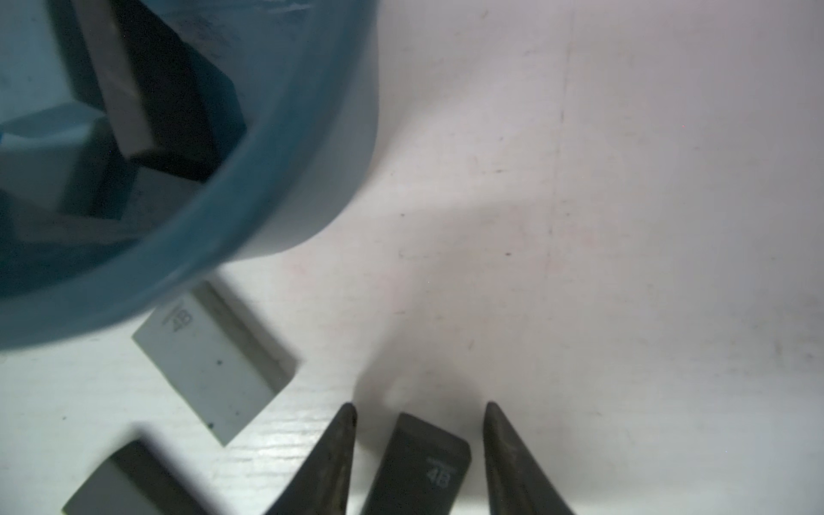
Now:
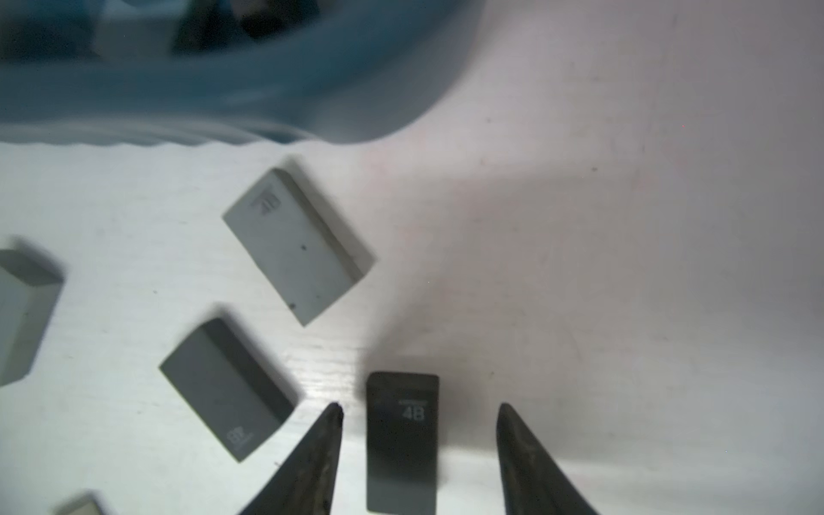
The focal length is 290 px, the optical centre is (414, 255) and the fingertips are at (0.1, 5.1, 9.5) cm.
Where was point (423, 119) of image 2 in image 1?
[339, 219]
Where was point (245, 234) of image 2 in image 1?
[157, 354]
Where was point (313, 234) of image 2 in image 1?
[229, 347]
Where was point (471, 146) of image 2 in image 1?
[388, 240]
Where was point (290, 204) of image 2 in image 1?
[203, 318]
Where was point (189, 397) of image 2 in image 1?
out of view
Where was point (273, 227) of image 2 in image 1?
[186, 344]
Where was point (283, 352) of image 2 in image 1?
[210, 470]
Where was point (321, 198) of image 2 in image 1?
[241, 304]
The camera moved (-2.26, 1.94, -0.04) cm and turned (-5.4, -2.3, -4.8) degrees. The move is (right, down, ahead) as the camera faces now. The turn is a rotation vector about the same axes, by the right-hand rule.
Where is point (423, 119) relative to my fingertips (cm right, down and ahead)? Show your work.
In image 1: (339, 219)
Lens distortion: small
Corrected for the turn = (339, 219) rotated by (5.4, 2.3, 4.8) degrees = (355, 186)
Parallax in x = 355 - 423 = -68 px
Pixels from centre = 355 - 414 = -59 px
Depth = (focal length * move right - pixels from centre * move ahead) / parallax = (290 * (-2.26) - (-59) * (-0.04)) / (-68) = (-655.4 - 2.36) / (-68) = -657.76 / (-68) = 9.7 cm
Right of the camera ~ 0.3 cm
Down from the camera ~ -4.3 cm
From the fingertips = (right, down, depth) - fingertips = (0.3, -4.3, 9.7) - (0.1, 5.1, 9.5) = (0.2, -9.4, 0.2) cm
Between the fingers? no
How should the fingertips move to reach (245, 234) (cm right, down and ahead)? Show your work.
In image 1: (157, 354)
Lens distortion: small
Corrected for the turn = (157, 354) rotated by (5.4, 2.3, 4.8) degrees = (177, 302)
Parallax in x = 177 - 245 = -68 px
Pixels from centre = 177 - 414 = -237 px
Depth = (focal length * move right - pixels from centre * move ahead) / parallax = (290 * (-2.26) - (-237) * (-0.04)) / (-68) = (-655.4 - 9.48) / (-68) = -664.88 / (-68) = 9.8 cm
Right of the camera = (x - centre x) * depth / focal length = (245 - 414) * 9.8 / 290 = -5.7 cm
Down from the camera = (y - centre y) * depth / focal length = (234 - 255) * 9.8 / 290 = -0.7 cm
From the fingertips = (right, down, depth) - fingertips = (-5.7, -0.7, 9.8) - (0.1, 5.1, 9.5) = (-5.8, -5.8, 0.3) cm
Between the fingers? no
